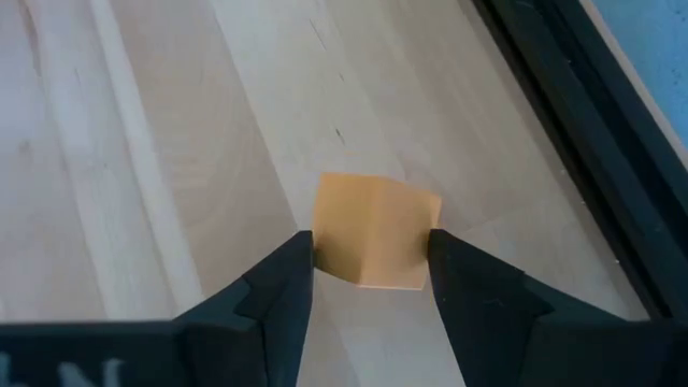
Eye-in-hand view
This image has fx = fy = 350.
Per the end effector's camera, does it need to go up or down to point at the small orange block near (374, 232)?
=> Up.
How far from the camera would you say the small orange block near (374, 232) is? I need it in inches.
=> 3.9 inches.
